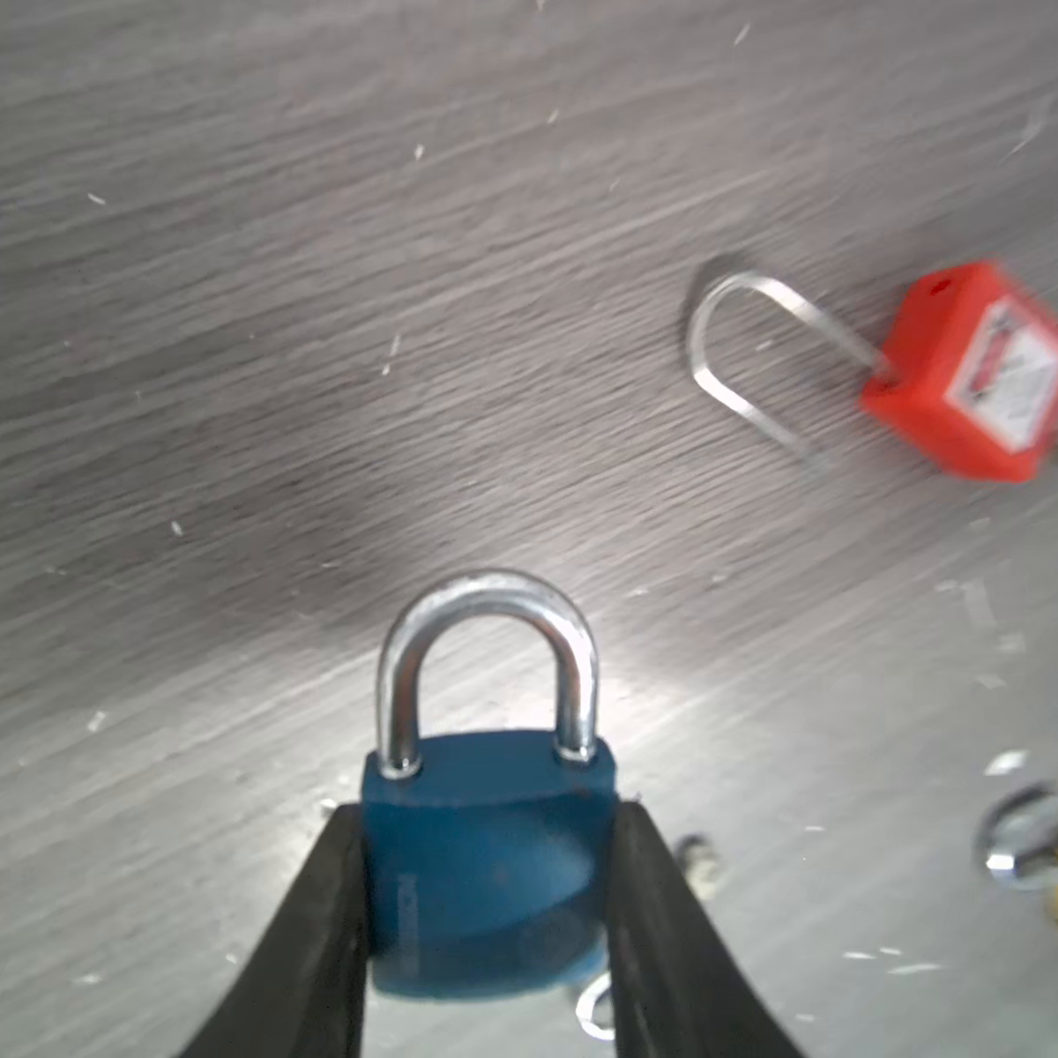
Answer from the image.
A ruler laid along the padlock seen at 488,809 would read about 5.7 centimeters.
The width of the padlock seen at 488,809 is 3.6 centimeters.
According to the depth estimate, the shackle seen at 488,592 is 8.2 centimeters from the camera.
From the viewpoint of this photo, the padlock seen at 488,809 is 8.1 centimeters away.
